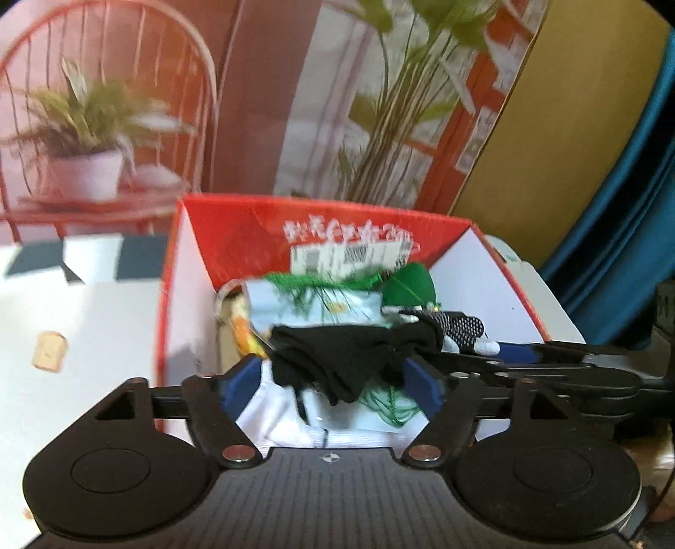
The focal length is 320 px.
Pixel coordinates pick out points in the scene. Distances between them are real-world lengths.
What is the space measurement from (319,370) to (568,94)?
68.0 centimetres

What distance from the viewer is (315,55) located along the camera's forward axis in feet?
1.168

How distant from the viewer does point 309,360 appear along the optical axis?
0.582 feet

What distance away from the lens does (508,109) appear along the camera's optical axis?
480 mm

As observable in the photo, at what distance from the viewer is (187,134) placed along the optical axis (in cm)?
39.5

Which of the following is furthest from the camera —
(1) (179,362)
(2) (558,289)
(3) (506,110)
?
(2) (558,289)

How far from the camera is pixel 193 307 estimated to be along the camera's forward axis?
221 millimetres

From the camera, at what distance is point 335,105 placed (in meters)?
0.430

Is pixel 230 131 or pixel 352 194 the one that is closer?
pixel 230 131

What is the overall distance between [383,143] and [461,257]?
0.909ft

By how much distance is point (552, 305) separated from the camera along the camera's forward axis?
1.609 feet

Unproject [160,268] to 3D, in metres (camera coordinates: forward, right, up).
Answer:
(0.333, -0.203, 0.019)

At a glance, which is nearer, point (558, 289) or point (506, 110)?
point (506, 110)

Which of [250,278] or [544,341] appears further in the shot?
[250,278]

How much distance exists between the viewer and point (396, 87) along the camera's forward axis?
0.420 metres

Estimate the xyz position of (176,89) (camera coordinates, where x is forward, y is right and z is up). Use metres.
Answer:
(0.333, -0.215, 0.269)

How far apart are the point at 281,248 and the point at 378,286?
111 millimetres

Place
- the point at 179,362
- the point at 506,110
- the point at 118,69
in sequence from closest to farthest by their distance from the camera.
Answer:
1. the point at 179,362
2. the point at 118,69
3. the point at 506,110

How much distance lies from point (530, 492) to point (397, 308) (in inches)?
9.67

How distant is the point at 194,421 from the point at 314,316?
20.7 cm

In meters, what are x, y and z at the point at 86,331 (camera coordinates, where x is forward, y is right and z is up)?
(0.248, -0.253, -0.049)

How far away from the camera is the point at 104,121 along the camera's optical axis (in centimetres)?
32.0

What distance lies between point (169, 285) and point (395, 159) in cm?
47.2
